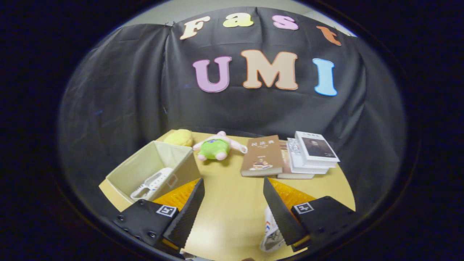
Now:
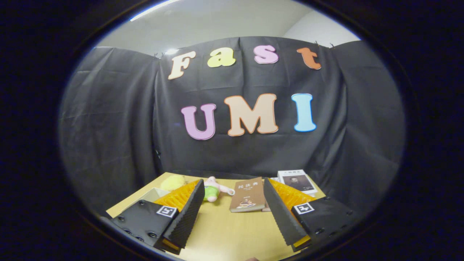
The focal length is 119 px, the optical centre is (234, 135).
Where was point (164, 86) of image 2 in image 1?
[176, 46]
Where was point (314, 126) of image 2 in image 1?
[335, 92]
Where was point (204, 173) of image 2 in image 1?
[214, 130]
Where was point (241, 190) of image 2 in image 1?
[255, 148]
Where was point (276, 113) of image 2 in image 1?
[296, 71]
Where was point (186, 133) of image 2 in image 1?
[196, 86]
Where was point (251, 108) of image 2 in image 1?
[270, 63]
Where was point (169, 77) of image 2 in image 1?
[180, 38]
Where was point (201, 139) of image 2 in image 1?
[213, 92]
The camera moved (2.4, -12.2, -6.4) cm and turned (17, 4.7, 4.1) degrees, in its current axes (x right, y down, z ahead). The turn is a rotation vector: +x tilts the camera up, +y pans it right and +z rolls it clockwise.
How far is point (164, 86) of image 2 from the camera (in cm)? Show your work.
In image 1: (176, 46)
Lens distortion: too large to triangulate
Estimated depth ≈ 86.9 cm
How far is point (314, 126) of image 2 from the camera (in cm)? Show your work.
In image 1: (335, 92)
Lens distortion: too large to triangulate
Estimated depth ≈ 71.7 cm
